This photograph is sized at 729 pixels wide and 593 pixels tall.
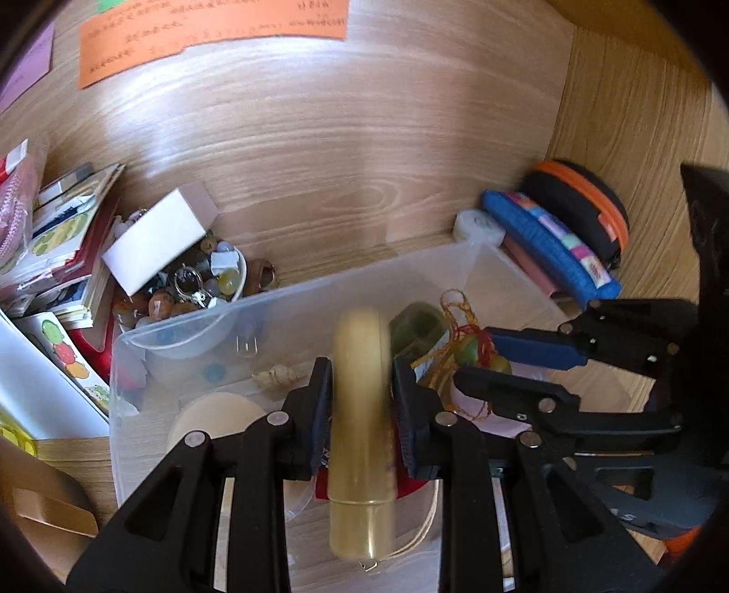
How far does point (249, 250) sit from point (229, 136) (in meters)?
0.106

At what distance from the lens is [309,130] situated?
0.193 m

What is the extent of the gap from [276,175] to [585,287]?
0.303 meters

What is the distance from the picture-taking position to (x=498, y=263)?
18.4cm

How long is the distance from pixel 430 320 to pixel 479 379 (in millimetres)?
71

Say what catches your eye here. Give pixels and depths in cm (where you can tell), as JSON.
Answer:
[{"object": "clear plastic bin", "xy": [292, 297]}, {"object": "cream round lid", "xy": [214, 415], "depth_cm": 9.8}, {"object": "white box", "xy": [157, 240], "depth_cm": 12.8}, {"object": "gold lotion tube", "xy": [361, 438], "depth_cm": 7.7}]

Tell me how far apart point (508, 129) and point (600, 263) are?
19.3 centimetres

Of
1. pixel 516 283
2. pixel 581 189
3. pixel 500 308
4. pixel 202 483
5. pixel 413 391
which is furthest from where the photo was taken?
pixel 581 189

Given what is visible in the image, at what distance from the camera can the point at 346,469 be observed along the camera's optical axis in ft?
0.235

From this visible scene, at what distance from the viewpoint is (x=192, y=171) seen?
0.170 m

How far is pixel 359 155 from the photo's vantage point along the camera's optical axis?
22.7 cm

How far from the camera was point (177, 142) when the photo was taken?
0.149 meters

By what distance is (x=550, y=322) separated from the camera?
0.497 feet

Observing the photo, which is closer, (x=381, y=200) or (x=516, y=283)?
(x=516, y=283)

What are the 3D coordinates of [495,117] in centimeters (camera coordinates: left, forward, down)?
(-14.8, 24.6, -20.1)

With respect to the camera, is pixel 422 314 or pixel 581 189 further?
pixel 581 189

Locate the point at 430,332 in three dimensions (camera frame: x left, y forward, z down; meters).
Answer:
(-0.042, 0.174, 0.023)

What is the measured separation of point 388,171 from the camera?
25.1cm
